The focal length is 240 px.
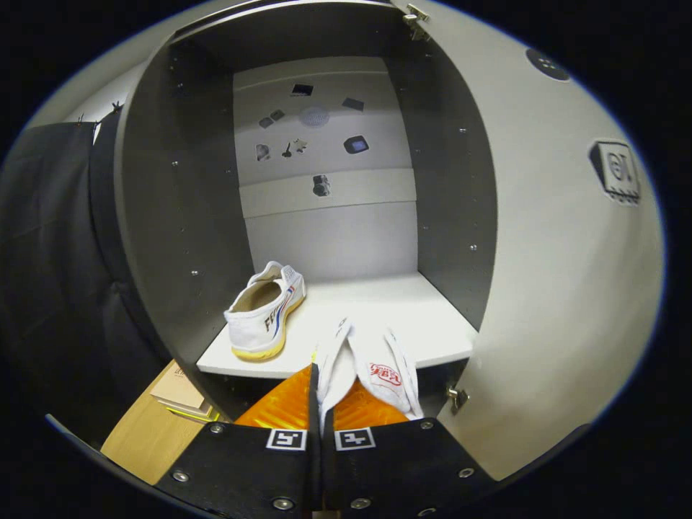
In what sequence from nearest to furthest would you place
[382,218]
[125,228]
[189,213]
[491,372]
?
[125,228]
[491,372]
[189,213]
[382,218]

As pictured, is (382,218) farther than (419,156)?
Yes

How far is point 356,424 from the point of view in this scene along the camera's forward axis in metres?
0.074

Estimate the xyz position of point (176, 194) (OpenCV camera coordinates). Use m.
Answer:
(-0.199, -0.094, 0.219)

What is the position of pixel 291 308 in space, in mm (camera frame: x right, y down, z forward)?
(-76, 79, 323)

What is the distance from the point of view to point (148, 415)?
0.974ft

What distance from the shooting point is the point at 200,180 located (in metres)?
0.271

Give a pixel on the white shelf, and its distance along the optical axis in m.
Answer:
(425, 317), 0.294 m

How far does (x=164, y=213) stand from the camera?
20.0 centimetres

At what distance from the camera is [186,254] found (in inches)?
9.36

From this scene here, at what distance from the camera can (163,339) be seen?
17.8cm

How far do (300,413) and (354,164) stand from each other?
1.419 feet

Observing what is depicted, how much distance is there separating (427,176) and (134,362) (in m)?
1.162

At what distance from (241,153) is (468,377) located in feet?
1.829

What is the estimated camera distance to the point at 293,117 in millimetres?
378

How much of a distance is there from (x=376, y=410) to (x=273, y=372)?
0.166 m

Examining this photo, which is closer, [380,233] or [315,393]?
[315,393]

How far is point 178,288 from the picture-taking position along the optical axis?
0.705ft
